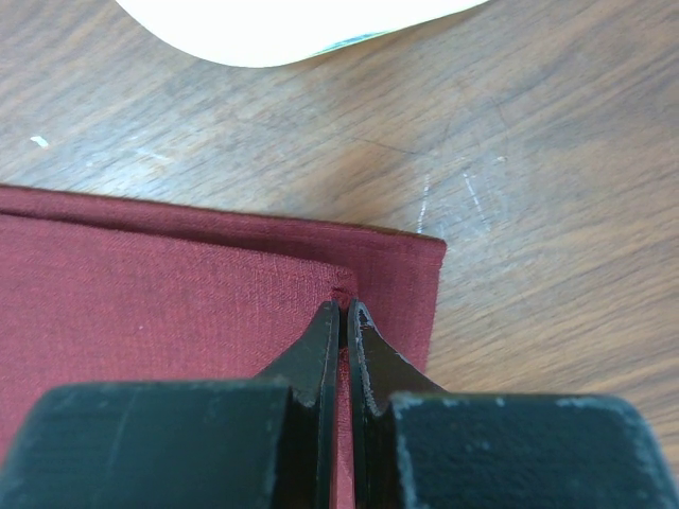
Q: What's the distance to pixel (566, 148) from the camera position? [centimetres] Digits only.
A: 16.1
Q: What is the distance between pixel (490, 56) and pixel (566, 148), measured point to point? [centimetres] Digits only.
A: 4.6
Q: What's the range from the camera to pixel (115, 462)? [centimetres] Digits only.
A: 3.0
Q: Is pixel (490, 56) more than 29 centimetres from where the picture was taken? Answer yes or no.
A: No.
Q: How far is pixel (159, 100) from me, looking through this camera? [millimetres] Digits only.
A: 158
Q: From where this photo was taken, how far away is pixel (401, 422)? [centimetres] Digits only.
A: 3.6
